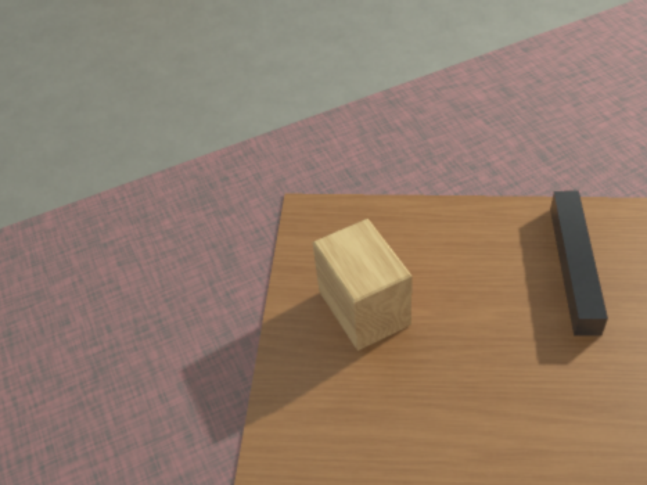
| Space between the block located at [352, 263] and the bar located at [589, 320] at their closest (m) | 0.089 |
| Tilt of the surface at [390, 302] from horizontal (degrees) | 90 |
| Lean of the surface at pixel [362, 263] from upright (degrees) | 90 |
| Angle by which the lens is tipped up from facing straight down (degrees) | 42 |
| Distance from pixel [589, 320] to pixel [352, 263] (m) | 0.130 |
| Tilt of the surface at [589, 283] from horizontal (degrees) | 0 |
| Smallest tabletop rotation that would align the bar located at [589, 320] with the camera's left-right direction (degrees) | 87 |
